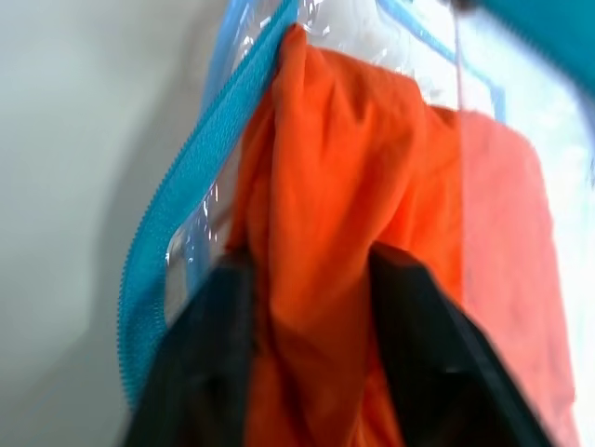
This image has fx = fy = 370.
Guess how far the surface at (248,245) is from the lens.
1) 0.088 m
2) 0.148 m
1) 0.088 m

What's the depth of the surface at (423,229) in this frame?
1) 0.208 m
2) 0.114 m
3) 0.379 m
2) 0.114 m

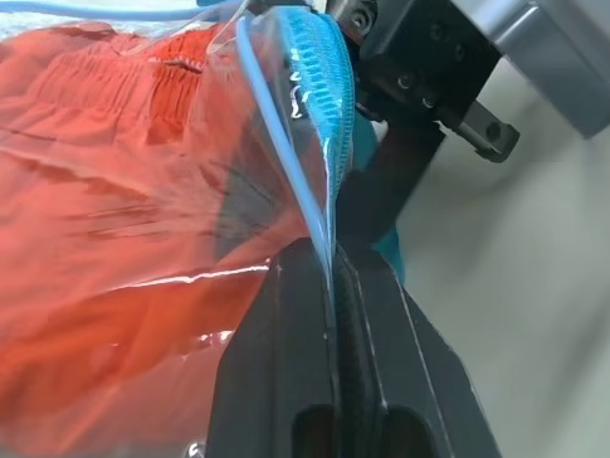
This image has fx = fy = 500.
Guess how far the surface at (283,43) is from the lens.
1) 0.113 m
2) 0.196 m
1) 0.113 m

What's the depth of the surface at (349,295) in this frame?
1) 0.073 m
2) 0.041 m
1) 0.073 m

